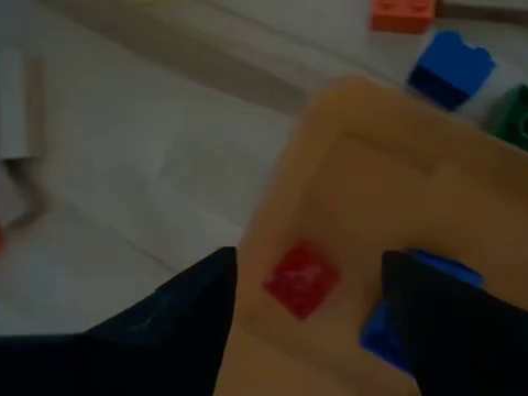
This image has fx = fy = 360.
**Question:** Ignore everything else; how wide is the small blue block located at (455, 66) in m? No need to be exact. Format: JSON
**Answer:** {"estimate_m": 0.03}

